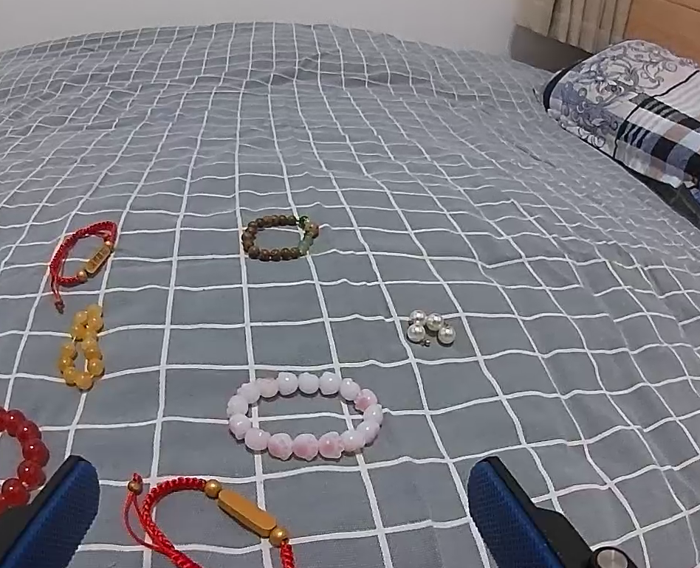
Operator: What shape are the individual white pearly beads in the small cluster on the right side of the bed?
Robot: Round
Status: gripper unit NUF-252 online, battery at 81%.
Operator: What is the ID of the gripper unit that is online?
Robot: NUF-252
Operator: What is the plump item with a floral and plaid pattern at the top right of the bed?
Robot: Pillow
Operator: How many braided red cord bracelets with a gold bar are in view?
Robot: Two
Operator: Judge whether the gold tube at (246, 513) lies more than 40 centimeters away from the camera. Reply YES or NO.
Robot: NO
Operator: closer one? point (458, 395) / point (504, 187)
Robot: point (458, 395)
